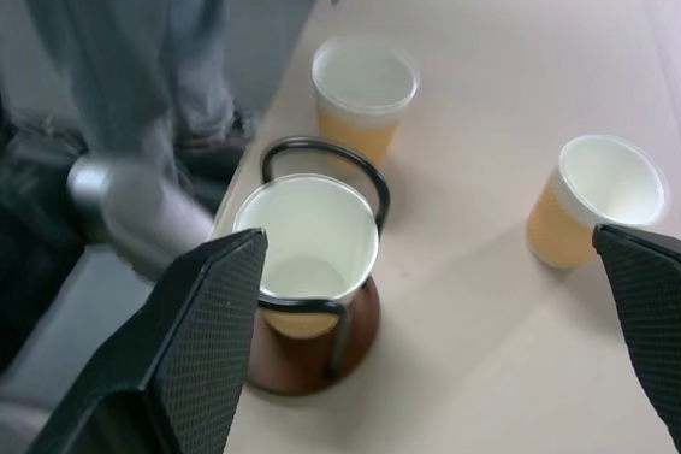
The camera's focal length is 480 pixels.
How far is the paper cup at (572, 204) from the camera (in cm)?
32.3
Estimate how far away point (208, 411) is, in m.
0.070
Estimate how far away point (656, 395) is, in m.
0.080
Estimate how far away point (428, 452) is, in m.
0.278
